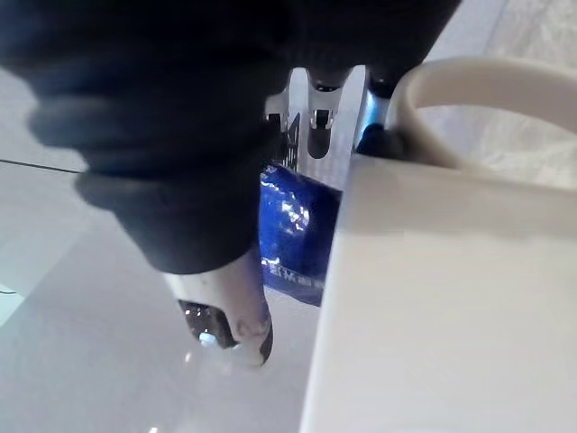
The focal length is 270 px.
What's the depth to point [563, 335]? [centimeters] 5.5 centimeters
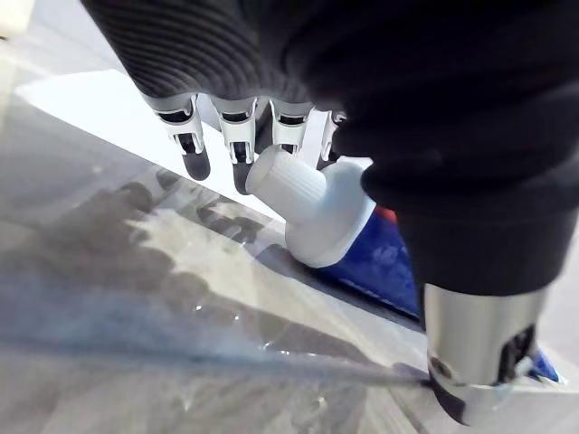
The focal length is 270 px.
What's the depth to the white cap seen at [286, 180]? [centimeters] 10.6 centimeters
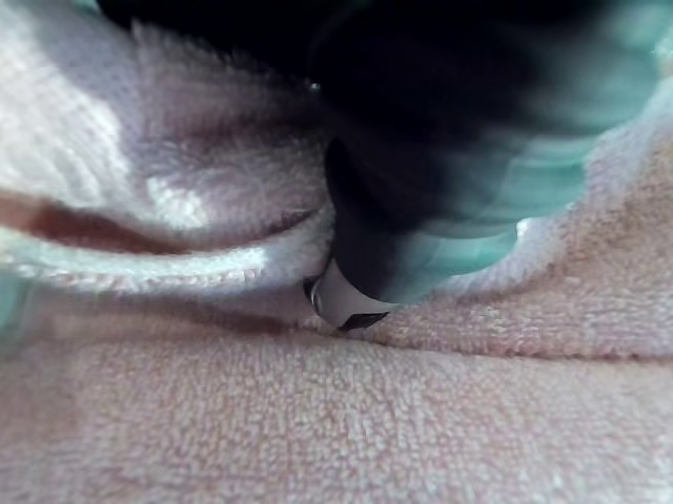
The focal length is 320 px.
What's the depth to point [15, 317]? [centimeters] 10.0 centimeters
